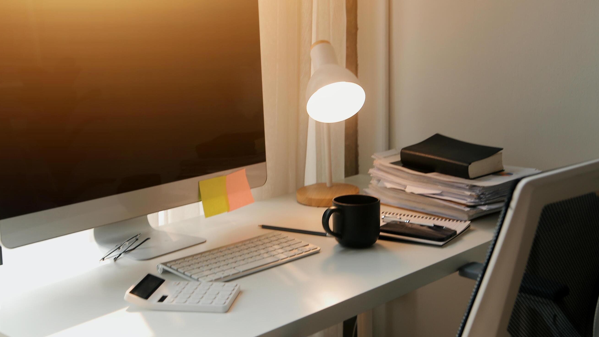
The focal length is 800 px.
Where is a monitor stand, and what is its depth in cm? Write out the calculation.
Position in the image: (145, 230)
Edges: (94, 233), (203, 241)
Apparent span = sqrt((203 - 94)^2 + (241 - 233)^2) = 109 px
Real span: about 19.2 cm
Depth = focal length * real span / apparent span = 800 * 19.2 / 109 = 140.9 cm
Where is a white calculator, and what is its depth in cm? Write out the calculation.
Position in the image: (182, 295)
Edges: (125, 292), (236, 297)
Apparent span = sqrt((236 - 125)^2 + (297 - 292)^2) = 111 px
Real span: about 16.2 cm
Depth = focal length * real span / apparent span = 800 * 16.2 / 111 = 116.8 cm
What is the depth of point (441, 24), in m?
1.841
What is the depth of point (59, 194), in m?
1.235
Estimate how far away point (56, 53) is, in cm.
122.2
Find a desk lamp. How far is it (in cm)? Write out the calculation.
Position in the image: (329, 109)
Edges: (324, 205), (332, 46)
Apparent span = sqrt((332 - 324)^2 + (205 - 46)^2) = 159 px
Real span: about 32.7 cm
Depth = focal length * real span / apparent span = 800 * 32.7 / 159 = 164.5 cm
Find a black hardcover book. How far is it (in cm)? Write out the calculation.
Position in the image: (452, 158)
Edges: (401, 153), (502, 163)
Apparent span = sqrt((502 - 401)^2 + (163 - 153)^2) = 101 px
Real span: about 19.8 cm
Depth = focal length * real span / apparent span = 800 * 19.8 / 101 = 156.8 cm
